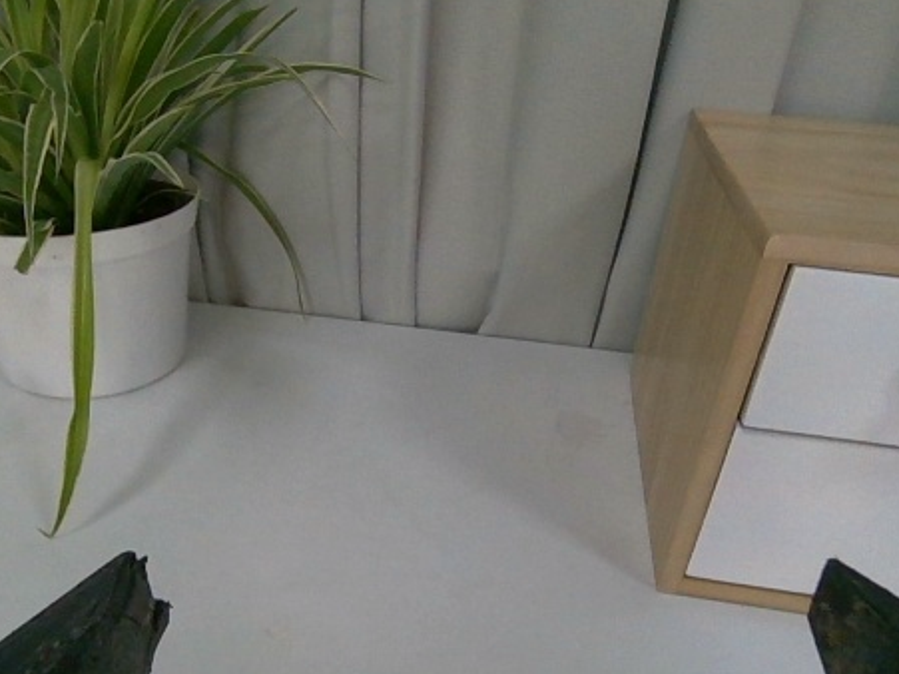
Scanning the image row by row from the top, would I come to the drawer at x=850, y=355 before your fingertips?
yes
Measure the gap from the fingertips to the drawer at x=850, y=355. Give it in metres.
0.316 m
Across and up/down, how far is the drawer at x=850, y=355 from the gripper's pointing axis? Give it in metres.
0.190 m right, then 0.074 m down
